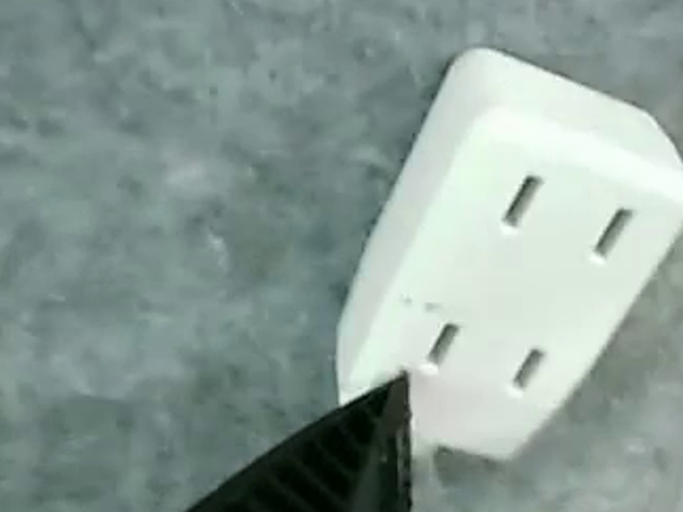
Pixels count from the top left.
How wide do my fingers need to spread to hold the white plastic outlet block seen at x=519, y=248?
I'd say 3.3 centimetres.
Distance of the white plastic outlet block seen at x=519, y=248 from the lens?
10.8 centimetres, roughly.
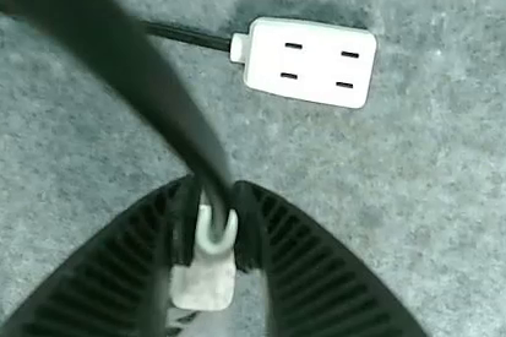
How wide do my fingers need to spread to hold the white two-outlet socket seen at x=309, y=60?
I'd say 3.0 centimetres.
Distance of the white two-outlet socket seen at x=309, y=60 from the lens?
21.2 centimetres, roughly.
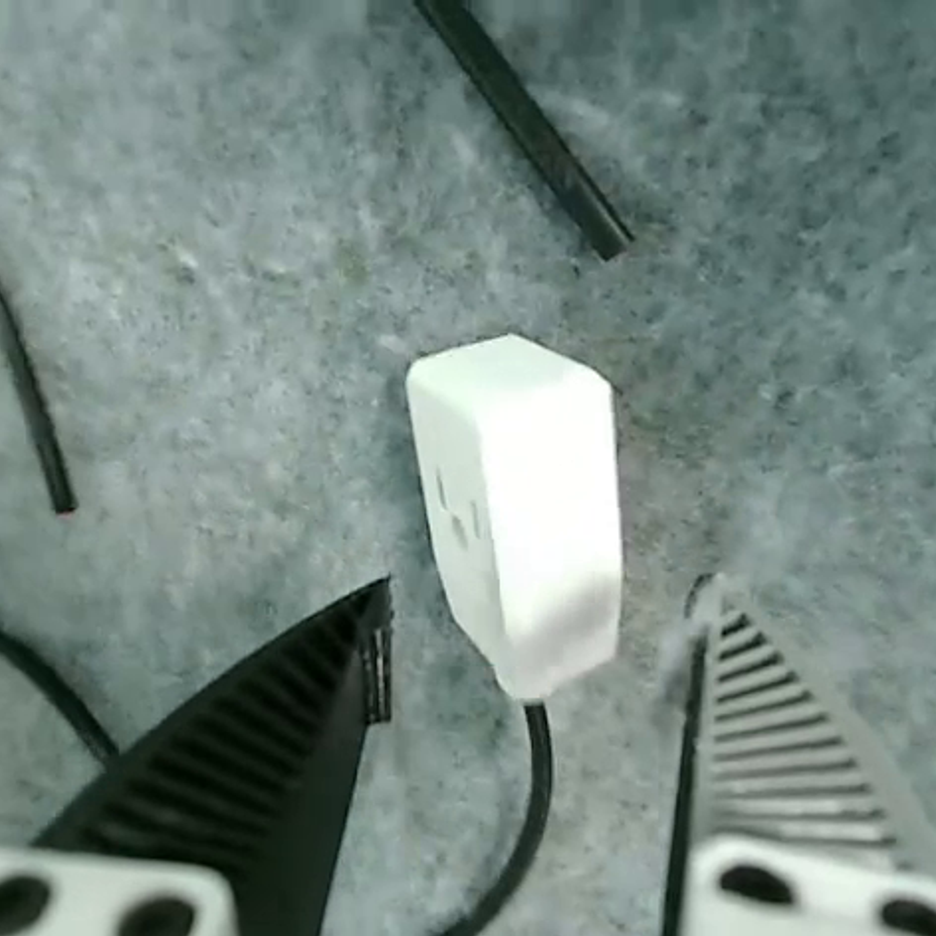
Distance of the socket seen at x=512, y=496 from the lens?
11.8 centimetres, roughly.
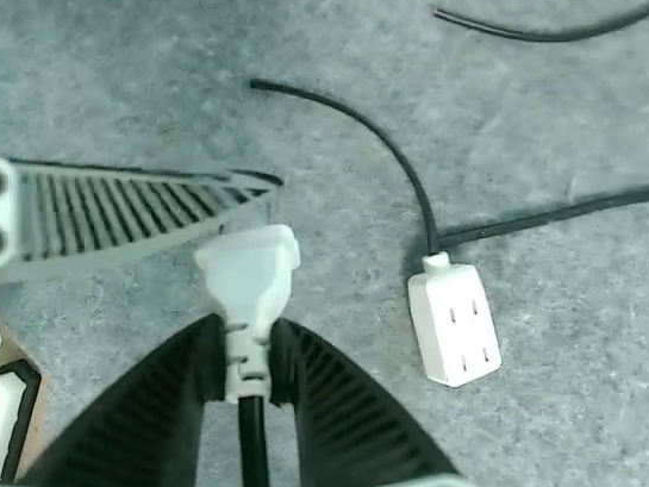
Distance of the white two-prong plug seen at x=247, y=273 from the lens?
13.8 centimetres, roughly.
